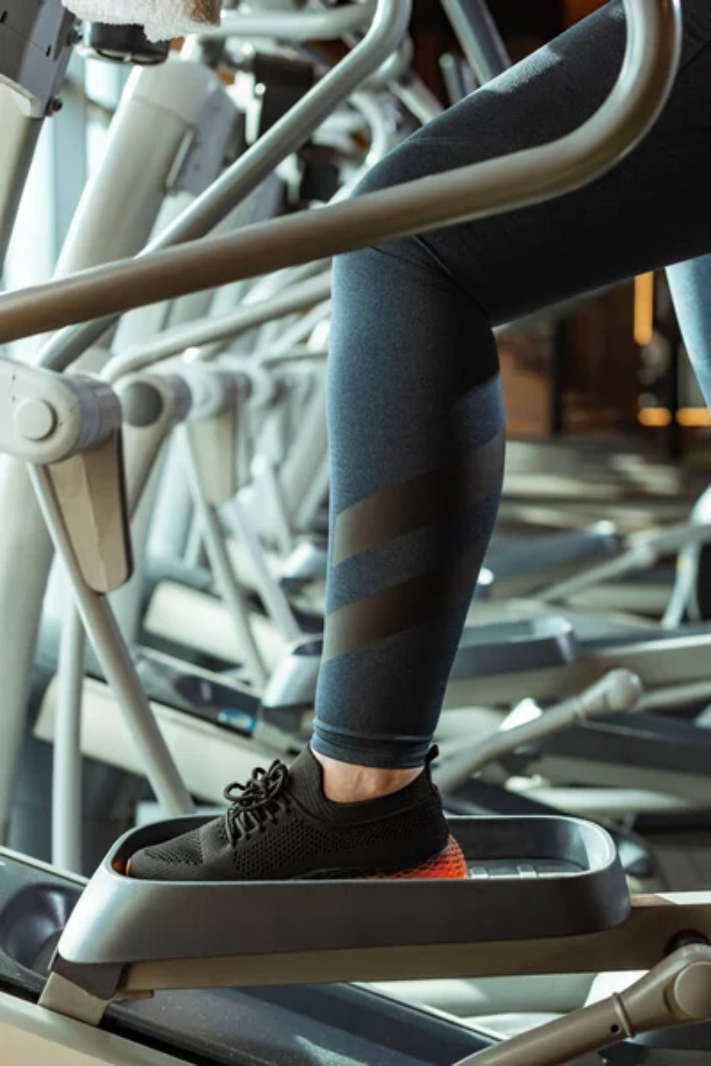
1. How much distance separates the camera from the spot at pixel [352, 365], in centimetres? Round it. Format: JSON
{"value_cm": 160}
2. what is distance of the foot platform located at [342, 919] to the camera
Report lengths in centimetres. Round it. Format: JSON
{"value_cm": 162}
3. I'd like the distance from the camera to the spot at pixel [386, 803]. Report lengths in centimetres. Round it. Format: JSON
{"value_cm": 162}
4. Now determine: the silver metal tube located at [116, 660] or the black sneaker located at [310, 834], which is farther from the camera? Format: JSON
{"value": "silver metal tube"}
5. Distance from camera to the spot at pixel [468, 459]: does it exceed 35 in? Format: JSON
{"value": true}
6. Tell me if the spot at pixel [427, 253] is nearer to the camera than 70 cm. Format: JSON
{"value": false}
